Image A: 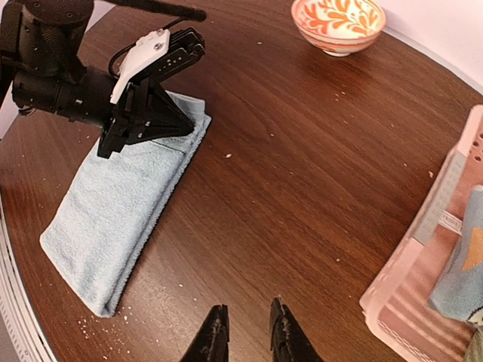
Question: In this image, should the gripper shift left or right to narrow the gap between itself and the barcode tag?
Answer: Right

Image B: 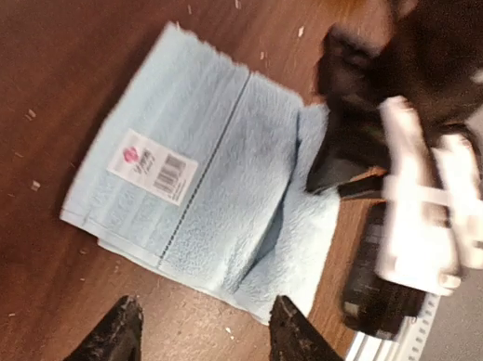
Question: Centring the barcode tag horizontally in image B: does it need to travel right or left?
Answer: Right

